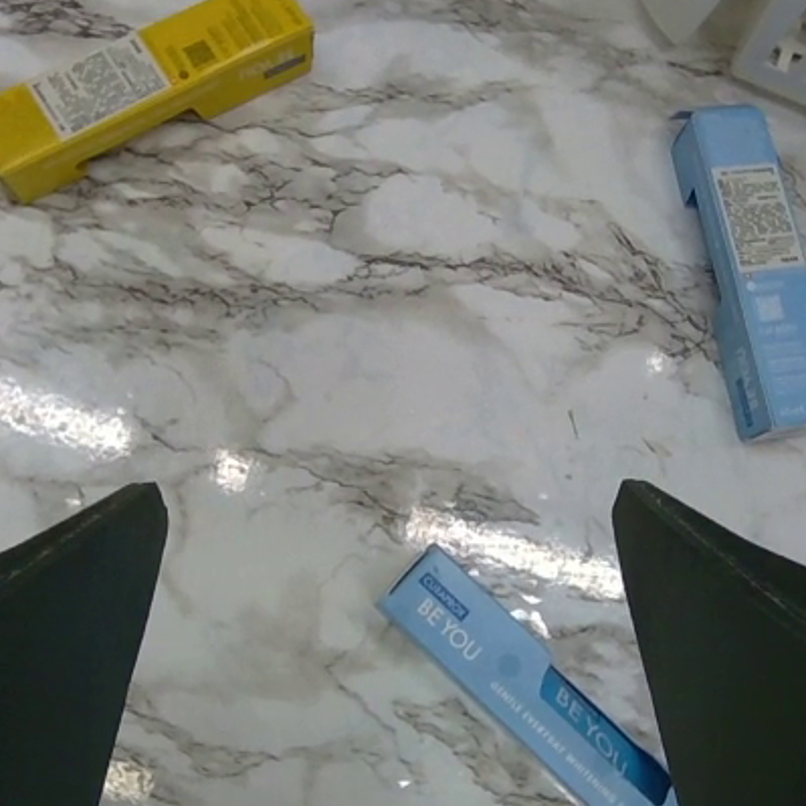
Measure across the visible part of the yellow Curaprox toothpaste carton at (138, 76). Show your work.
Actual size ≈ 3.9 cm
Opposite edges: (122, 39), (159, 123)
Size in pixels = sqrt((159 - 122)^2 + (123 - 39)^2) = 92 px
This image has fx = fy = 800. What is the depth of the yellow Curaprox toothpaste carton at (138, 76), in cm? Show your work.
Distance = focal length * actual size / size in pixels = 800 * 3.9 / 92 = 33.9 cm
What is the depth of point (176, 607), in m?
0.330
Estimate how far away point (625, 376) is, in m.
0.378
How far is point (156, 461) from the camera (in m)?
0.345
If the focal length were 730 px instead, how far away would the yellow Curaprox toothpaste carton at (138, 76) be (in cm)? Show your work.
Distance = focal length * actual size / size in pixels = 730 * 3.9 / 92 = 30.9 cm
